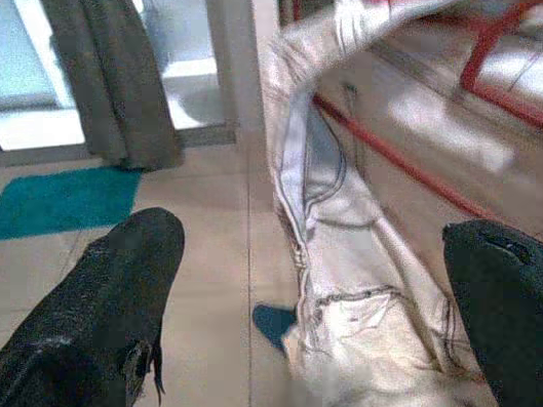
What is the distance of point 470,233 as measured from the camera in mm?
88

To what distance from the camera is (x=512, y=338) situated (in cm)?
7.2

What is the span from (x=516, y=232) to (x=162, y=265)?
7.2cm

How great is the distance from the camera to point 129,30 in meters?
1.140

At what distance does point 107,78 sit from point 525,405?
1.317 meters

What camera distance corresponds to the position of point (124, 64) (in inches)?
46.40

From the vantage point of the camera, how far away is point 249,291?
1.085 metres

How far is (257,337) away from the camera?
0.988 meters

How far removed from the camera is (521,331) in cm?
7.0

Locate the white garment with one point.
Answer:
[356, 262]

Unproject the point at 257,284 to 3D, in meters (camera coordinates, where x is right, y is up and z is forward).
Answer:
(-0.036, -0.211, 1.099)

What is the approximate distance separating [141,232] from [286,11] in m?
1.015

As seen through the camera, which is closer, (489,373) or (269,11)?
(489,373)

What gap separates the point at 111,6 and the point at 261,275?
2.641ft

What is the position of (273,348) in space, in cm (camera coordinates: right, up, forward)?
(0.5, -33.2, 96.9)

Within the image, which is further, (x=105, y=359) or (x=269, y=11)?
(x=269, y=11)

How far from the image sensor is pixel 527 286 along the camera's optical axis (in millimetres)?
71

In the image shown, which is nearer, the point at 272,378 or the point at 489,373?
the point at 489,373
